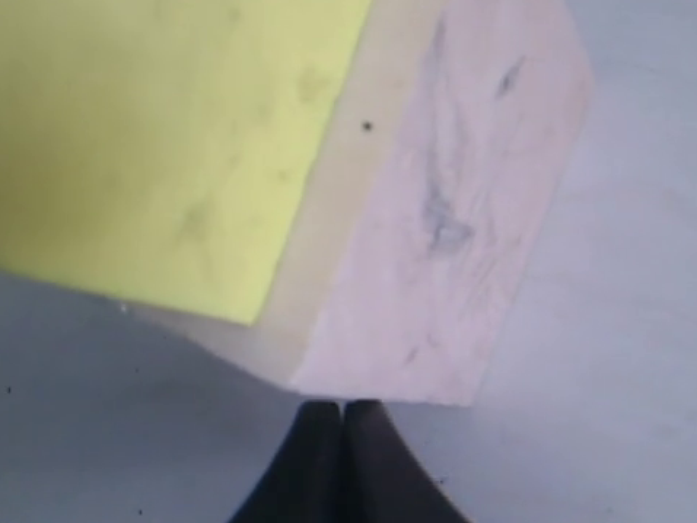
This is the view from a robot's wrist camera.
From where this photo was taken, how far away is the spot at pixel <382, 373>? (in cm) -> 11.8
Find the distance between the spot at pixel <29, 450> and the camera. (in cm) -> 22.4
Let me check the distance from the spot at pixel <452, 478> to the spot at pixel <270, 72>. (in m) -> 0.110
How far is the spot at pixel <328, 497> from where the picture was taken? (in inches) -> 3.4
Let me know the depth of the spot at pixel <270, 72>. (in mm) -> 85
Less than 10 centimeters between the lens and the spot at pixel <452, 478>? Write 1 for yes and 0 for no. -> 0
